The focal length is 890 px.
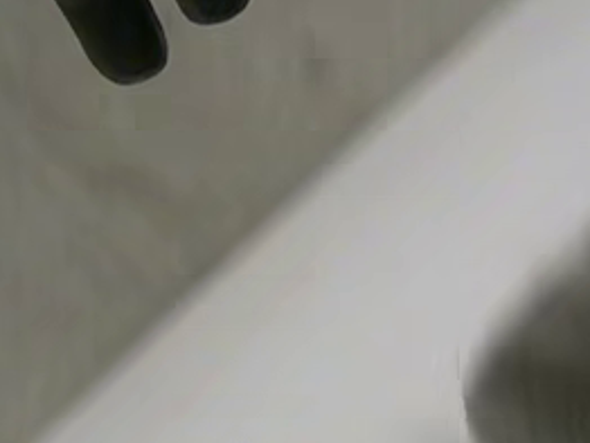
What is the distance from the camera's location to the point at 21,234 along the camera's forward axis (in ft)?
2.17

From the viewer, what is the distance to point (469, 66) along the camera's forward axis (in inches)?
28.26

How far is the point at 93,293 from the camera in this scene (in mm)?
681

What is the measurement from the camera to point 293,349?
49.4 cm

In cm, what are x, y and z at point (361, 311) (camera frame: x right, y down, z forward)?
(3.6, 4.8, 47.2)

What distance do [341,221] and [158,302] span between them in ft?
0.56

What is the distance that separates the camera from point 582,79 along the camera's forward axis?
1.723 feet

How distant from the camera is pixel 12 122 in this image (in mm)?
655

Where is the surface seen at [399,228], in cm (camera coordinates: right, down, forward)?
(6.3, 0.4, 52.8)

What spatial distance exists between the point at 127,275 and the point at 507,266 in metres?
0.36

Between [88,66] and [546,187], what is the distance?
0.37 metres

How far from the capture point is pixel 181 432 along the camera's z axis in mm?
504

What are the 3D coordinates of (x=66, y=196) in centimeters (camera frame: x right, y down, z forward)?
(-15.9, -1.7, 67.0)

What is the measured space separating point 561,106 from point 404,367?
21.0cm

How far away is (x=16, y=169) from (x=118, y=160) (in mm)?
68

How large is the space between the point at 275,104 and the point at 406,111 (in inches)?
4.18

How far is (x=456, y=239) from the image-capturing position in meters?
0.47

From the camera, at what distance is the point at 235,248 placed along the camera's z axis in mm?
722
